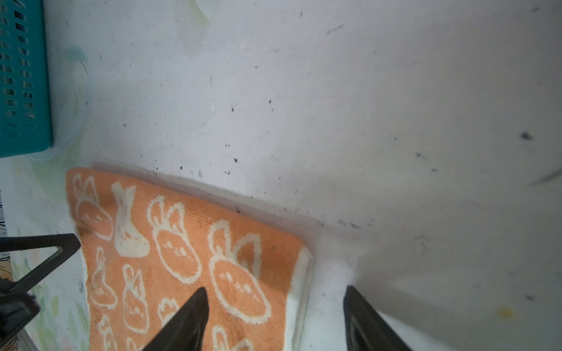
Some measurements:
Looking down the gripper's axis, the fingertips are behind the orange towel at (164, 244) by 5.7 cm.
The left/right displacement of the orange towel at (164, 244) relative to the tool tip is 8.4 cm to the left.
